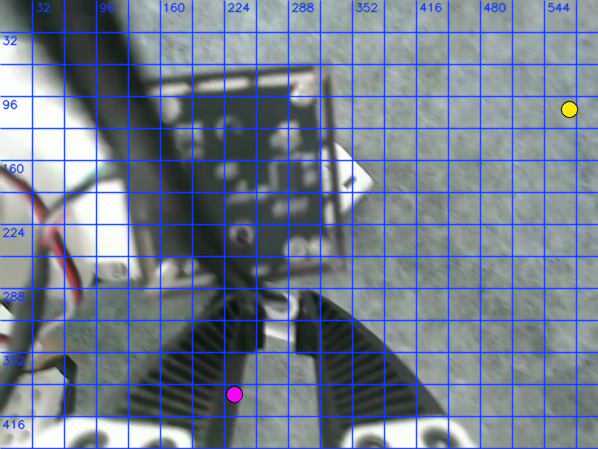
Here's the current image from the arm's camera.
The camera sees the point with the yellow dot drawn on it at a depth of 22 cm.
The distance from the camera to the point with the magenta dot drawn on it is 10 cm.
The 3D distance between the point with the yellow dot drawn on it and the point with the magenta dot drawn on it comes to 22 cm.
